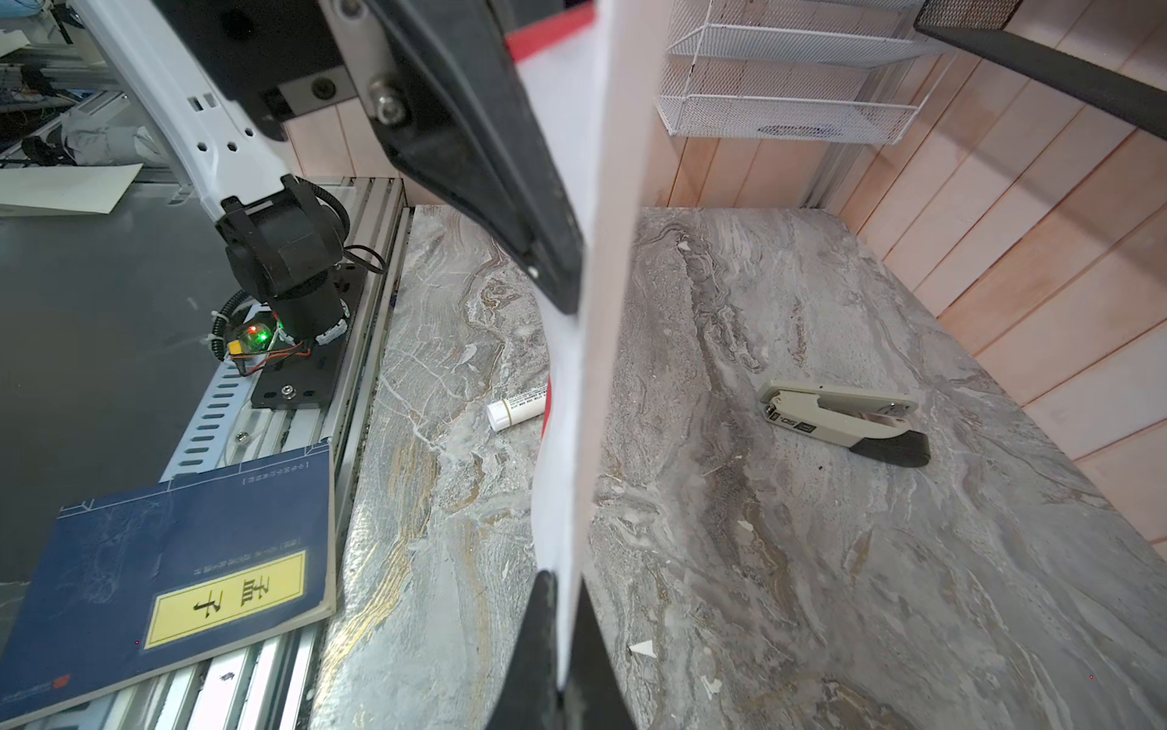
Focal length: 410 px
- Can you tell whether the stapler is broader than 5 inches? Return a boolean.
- False
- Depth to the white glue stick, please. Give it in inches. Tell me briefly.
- Maybe 14.8 inches.
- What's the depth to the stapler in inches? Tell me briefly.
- Roughly 15.6 inches from the viewpoint.
